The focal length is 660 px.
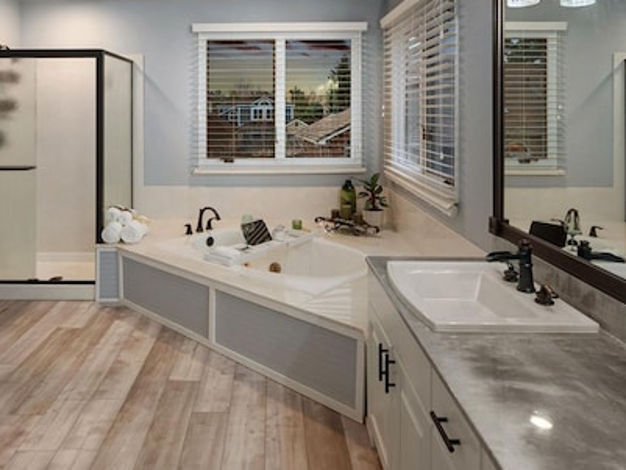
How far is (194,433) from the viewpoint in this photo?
3.03 m

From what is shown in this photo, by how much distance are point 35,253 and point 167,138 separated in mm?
1465

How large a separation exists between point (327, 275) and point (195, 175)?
1801mm

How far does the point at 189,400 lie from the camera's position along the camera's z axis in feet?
11.2

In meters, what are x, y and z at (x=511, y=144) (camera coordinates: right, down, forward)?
(0.81, -0.37, 2.67)

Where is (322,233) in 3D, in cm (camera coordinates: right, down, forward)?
(8, -1, 536)

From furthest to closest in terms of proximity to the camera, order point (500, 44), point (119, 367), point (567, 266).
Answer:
1. point (119, 367)
2. point (500, 44)
3. point (567, 266)

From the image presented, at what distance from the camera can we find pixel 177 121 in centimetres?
596

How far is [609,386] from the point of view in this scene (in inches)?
55.7

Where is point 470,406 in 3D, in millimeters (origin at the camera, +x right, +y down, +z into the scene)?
(313, 341, 1299)

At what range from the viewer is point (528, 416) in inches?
49.2

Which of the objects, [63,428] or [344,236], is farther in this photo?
[344,236]

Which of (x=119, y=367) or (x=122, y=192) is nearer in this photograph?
(x=119, y=367)

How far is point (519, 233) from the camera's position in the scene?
8.60ft

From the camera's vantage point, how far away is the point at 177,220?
236 inches

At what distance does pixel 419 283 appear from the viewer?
2472 millimetres

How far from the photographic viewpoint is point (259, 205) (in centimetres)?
600

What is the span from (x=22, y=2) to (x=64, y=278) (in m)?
2.45

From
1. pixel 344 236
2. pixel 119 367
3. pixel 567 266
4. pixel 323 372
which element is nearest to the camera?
pixel 567 266

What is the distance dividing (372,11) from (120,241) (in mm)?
2868

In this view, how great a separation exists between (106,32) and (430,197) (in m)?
3.53

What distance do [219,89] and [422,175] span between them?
2.44 m

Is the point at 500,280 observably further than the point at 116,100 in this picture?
No
